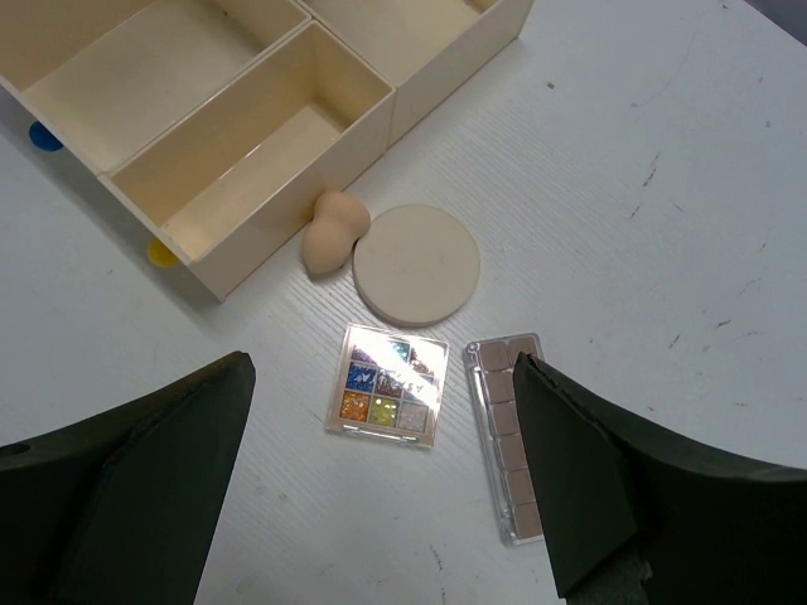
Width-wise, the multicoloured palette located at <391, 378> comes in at 2.7 in.
